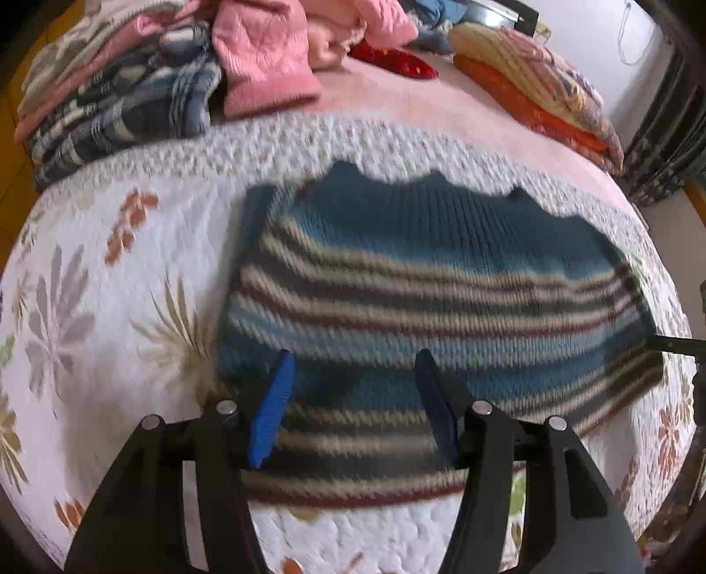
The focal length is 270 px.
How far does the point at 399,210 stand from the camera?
214 mm

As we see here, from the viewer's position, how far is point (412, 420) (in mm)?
142

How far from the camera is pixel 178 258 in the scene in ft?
0.629

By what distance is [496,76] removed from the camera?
53.1cm

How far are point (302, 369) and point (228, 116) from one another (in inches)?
13.87

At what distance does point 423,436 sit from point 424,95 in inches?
23.94

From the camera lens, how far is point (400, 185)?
9.43 inches

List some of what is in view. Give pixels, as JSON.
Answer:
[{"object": "quilt", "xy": [110, 318]}]

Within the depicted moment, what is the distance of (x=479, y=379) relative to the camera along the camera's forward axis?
0.513ft

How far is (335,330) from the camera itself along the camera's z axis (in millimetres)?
159

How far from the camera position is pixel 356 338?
15.9 centimetres

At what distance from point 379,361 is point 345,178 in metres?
0.153

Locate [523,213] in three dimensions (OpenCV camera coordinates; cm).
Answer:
(18.9, -8.7, 25.4)

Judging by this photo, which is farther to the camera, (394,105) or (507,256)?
(394,105)

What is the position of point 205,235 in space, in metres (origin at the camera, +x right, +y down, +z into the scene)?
(-0.129, -0.047, 0.206)

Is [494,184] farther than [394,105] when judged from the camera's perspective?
No

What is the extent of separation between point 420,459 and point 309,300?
0.119 meters

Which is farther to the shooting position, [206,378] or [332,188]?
[332,188]
